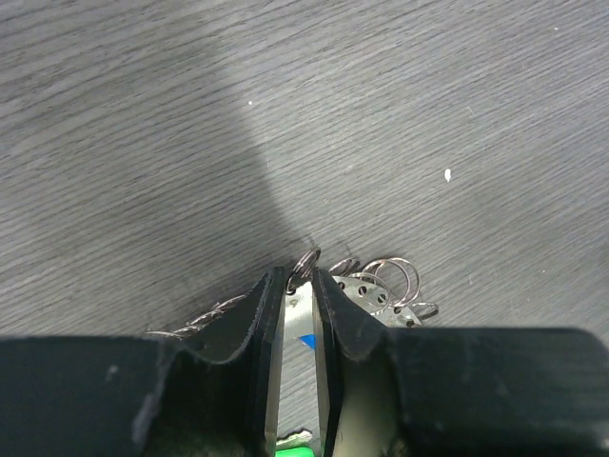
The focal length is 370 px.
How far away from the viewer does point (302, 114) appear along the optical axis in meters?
0.143

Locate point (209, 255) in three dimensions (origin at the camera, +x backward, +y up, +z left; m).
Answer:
(-0.147, -0.010, 0.038)

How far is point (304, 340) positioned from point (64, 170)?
117 mm

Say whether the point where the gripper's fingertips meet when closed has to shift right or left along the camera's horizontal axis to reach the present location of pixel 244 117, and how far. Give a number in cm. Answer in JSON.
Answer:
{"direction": "left", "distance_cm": 1.9}

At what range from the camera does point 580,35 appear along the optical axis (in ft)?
0.571

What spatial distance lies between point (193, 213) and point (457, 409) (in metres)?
0.125

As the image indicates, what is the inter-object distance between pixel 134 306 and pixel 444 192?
14.3 centimetres

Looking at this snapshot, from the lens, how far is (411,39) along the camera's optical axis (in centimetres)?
14.8

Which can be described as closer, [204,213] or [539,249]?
[204,213]

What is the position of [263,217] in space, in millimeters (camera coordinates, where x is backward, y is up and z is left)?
(-150, 5, 17)

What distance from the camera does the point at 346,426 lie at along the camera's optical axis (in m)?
0.062

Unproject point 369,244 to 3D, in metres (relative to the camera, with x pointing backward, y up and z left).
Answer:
(-0.170, -0.006, -0.029)

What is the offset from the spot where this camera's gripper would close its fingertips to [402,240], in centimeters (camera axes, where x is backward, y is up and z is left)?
(-2.6, 1.4, -4.9)

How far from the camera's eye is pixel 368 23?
14.1 cm

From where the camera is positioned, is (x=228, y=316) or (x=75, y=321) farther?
(x=75, y=321)

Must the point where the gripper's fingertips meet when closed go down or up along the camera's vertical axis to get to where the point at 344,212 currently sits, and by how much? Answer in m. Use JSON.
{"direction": "up", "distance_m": 0.026}

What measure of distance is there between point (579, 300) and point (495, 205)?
10.6 cm

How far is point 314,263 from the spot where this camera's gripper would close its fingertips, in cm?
1.7

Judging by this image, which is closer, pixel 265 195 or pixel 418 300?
pixel 265 195

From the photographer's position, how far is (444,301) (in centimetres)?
19.5

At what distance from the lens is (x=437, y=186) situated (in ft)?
0.566

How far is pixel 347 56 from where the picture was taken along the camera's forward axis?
142 mm

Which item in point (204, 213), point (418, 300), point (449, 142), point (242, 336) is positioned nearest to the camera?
point (242, 336)

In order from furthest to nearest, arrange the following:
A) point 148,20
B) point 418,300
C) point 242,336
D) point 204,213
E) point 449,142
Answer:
point 418,300
point 449,142
point 204,213
point 148,20
point 242,336

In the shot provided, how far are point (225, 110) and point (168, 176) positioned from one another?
0.102 feet

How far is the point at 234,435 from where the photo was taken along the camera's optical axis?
0.197 feet

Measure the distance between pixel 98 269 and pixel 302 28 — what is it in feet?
0.376
